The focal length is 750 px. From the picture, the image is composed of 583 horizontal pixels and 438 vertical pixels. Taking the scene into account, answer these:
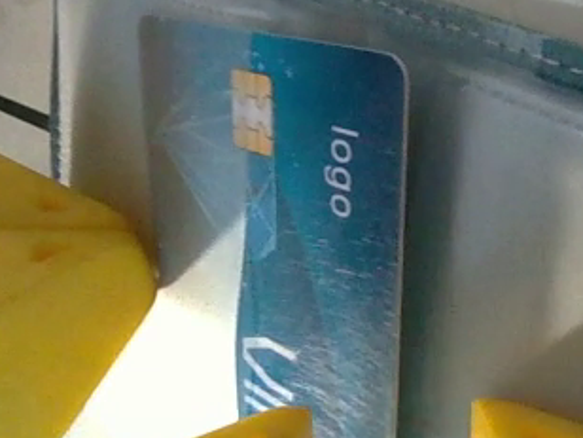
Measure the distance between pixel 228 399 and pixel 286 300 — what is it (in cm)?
3.7

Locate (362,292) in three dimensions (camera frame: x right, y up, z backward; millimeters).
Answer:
(10, -10, -100)

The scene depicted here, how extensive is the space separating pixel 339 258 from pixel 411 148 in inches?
0.69

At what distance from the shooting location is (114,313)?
128 millimetres

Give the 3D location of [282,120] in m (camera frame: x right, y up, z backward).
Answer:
(-0.001, 0.013, -0.102)

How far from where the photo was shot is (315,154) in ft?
0.328

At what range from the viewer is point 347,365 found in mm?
106

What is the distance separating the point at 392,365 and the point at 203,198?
47 millimetres

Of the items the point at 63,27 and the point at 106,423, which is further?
the point at 106,423

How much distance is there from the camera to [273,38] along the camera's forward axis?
0.327ft

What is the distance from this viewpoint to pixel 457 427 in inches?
4.00

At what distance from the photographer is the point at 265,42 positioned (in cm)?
10.1

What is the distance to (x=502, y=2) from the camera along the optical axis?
8.5 centimetres

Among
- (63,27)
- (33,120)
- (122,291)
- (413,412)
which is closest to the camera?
(413,412)

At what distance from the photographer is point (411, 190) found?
99 millimetres

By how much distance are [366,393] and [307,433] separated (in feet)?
0.060

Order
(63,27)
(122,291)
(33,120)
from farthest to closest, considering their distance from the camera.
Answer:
(33,120), (63,27), (122,291)

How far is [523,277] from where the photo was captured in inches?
3.50

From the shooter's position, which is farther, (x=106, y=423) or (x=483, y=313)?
(x=106, y=423)

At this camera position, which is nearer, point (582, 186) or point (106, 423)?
point (582, 186)

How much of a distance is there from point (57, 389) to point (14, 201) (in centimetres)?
3.3

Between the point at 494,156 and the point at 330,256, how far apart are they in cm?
2.7

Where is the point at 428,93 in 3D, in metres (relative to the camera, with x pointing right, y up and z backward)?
(0.018, 0.016, -0.093)
